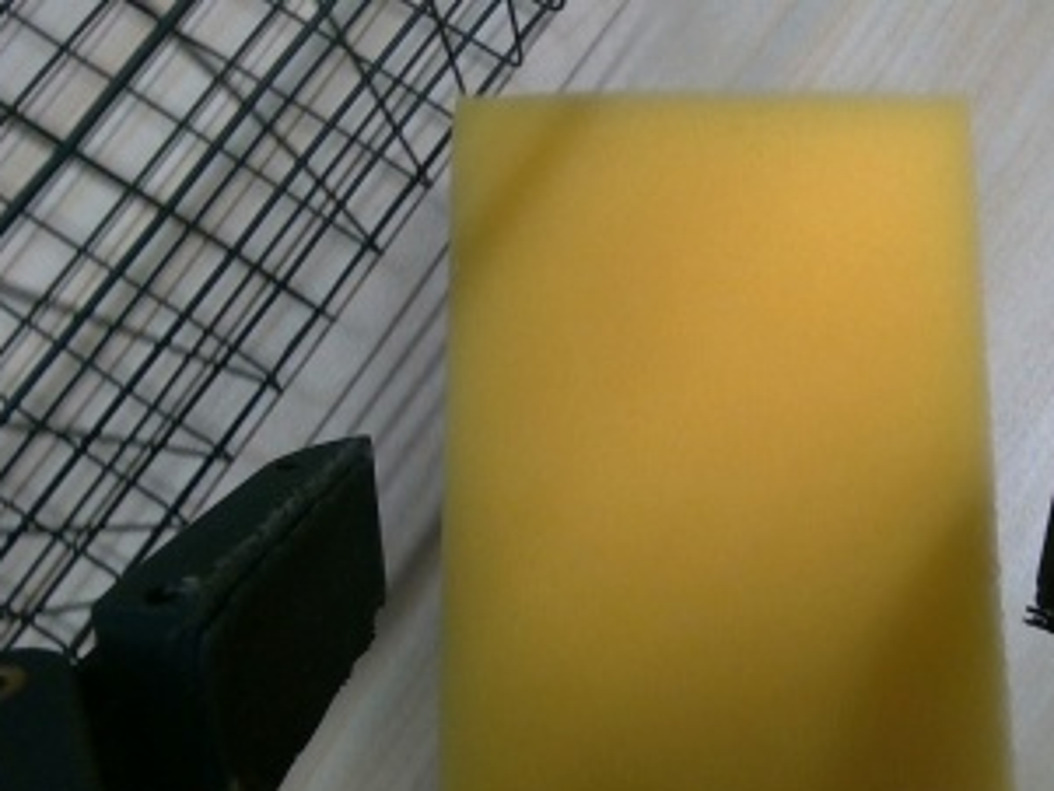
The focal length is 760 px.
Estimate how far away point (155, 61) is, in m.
0.129
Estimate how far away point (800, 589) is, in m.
0.091
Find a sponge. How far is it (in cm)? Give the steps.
Location: (726, 474)
Edges: (449, 467), (985, 467)
Apparent span = 985 − 449 = 536 px
True span ≈ 6.6 cm
Distance from the camera = focal length × true span / apparent span = 760 × 6.6 / 536 = 9.4 cm
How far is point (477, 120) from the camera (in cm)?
9.9
